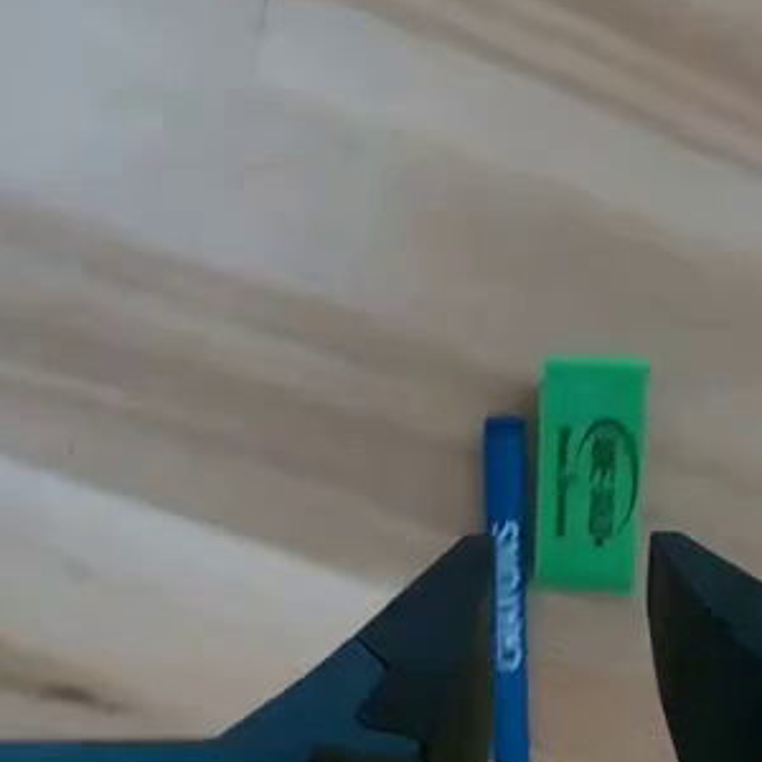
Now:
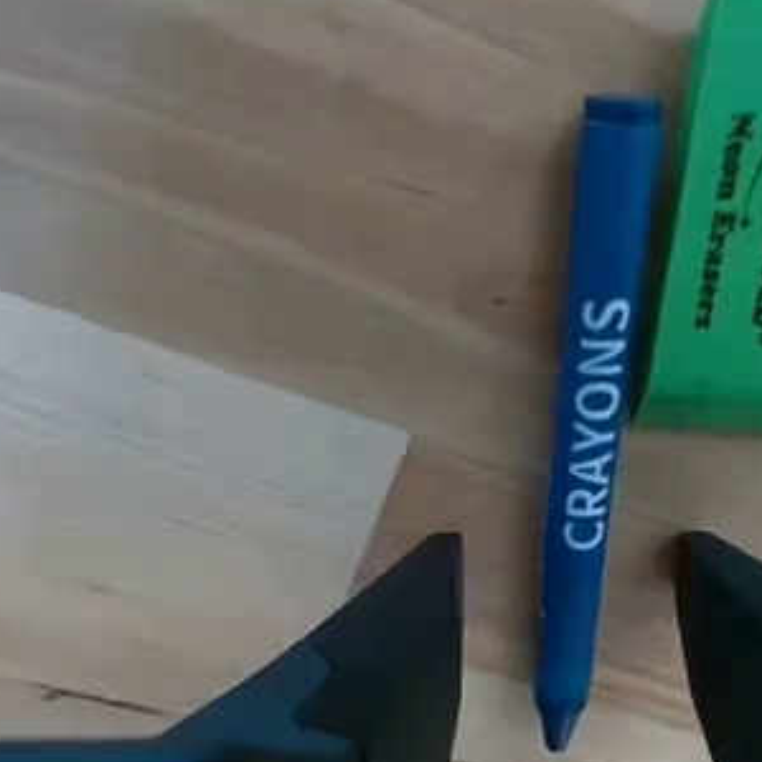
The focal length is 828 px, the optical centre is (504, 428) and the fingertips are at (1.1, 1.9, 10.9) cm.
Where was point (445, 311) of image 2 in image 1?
[420, 527]
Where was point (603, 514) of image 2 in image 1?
[520, 644]
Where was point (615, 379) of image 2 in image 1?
[515, 565]
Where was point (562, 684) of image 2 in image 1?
[511, 758]
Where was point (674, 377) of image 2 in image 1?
[549, 564]
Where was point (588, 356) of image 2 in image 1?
[500, 552]
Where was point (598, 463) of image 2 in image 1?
[513, 613]
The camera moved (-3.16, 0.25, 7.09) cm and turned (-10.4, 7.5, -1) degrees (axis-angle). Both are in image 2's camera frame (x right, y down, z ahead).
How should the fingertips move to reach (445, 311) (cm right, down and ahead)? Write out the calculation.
In image 1: (420, 527)
Lens distortion: small
With the camera's turn undone = (420, 527) rotated by (10.4, -7.5, 1) degrees = (308, 374)
Disparity in x = 308 − 445 = -137 px
Pixels from centre = 308 − 504 = -196 px
Depth = (focal length × move right − pixels from centre × move ahead) ÷ disparity = (828 × (-3.16) − (-196) × 7.09) ÷ (-137) = (-2616.48 − (-1389.64)) ÷ (-137) = -1226.84 ÷ (-137) = 9.0 cm
Right of the camera = (x − centre x) × depth ÷ focal length = (445 − 504) × 9.0 ÷ 828 = -0.6 cm
Down from the camera = (y − centre y) × depth ÷ focal length = (311 − 428) × 9.0 ÷ 828 = -1.3 cm
From the fingertips = (right, down, depth) − fingertips = (-0.6, -1.3, 9.0) − (1.1, 1.9, 10.9) = (-1.7, -3.2, -1.9) cm
Between the fingers? no
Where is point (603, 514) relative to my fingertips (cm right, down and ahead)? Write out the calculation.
In image 1: (520, 644)
Lens distortion: small
With the camera's turn undone = (520, 644) rotated by (10.4, -7.5, 1) degrees = (410, 489)
Disparity in x = 410 − 603 = -193 px
Pixels from centre = 410 − 504 = -94 px
Depth = (focal length × move right − pixels from centre × move ahead) ÷ disparity = (828 × (-3.16) − (-94) × 7.09) ÷ (-193) = (-2616.48 − (-666.46)) ÷ (-193) = -1950.02 ÷ (-193) = 10.1 cm
Right of the camera = (x − centre x) × depth ÷ focal length = (603 − 504) × 10.1 ÷ 828 = 1.2 cm
Down from the camera = (y − centre y) × depth ÷ focal length = (514 − 428) × 10.1 ÷ 828 = 1.0 cm
From the fingertips = (right, down, depth) − fingertips = (1.2, 1.0, 10.1) − (1.1, 1.9, 10.9) = (0.1, -0.9, -0.8) cm
Between the fingers? maybe
